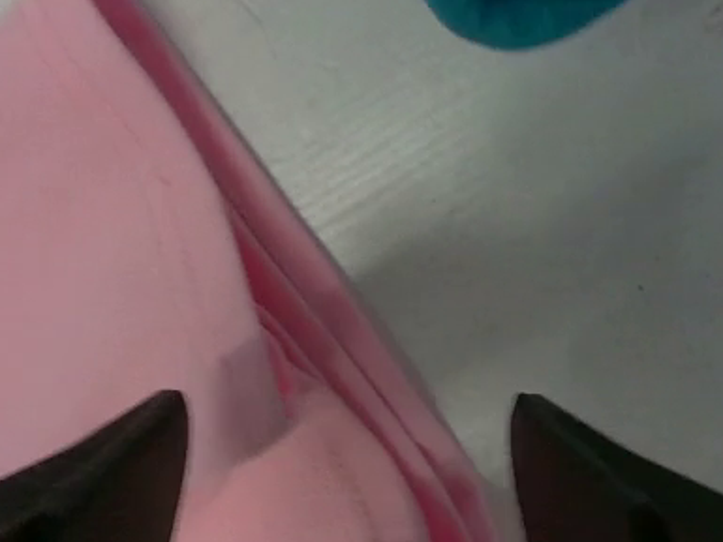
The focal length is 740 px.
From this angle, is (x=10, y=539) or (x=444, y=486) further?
(x=444, y=486)

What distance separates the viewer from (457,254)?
173 millimetres

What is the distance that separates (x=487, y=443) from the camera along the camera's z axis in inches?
7.04

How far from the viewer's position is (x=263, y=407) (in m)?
0.181

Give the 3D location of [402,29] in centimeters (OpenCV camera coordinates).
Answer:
(0.9, -5.4, 16.8)

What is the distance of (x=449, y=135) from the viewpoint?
169 millimetres

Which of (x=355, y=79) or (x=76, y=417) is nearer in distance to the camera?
(x=355, y=79)

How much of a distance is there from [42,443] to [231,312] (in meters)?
0.071

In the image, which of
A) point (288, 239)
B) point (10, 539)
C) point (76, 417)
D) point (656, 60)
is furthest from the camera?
point (76, 417)

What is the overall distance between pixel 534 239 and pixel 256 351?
2.86 inches

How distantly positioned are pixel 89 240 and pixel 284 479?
0.079m

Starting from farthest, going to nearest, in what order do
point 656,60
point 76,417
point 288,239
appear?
point 76,417 > point 288,239 > point 656,60

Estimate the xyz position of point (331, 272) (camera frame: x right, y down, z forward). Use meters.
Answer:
(-0.007, 0.001, 0.178)

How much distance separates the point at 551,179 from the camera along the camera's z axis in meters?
0.167

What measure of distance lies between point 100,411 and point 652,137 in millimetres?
154

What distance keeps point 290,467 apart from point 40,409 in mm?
77

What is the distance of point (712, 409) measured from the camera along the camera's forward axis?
0.167m

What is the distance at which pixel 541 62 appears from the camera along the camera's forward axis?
6.43 inches

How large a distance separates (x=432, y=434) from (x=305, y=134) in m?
0.078

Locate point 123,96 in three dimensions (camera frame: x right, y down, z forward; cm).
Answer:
(-5.9, -4.3, 18.3)

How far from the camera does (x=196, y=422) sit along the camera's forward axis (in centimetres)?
18.8

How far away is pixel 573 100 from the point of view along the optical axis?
16.3 centimetres
